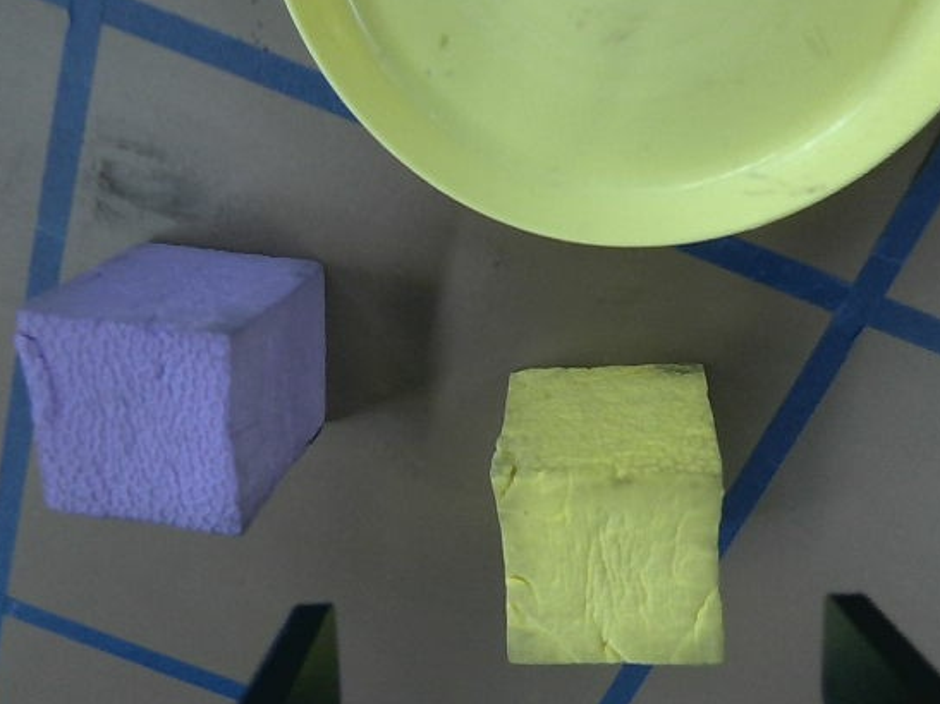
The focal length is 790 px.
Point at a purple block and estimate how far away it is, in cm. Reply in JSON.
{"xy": [172, 385], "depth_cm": 19.4}
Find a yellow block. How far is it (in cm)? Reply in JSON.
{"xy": [612, 514], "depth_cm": 19.7}
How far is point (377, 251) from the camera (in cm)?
24.1
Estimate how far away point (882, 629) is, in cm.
12.9
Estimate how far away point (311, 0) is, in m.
0.201
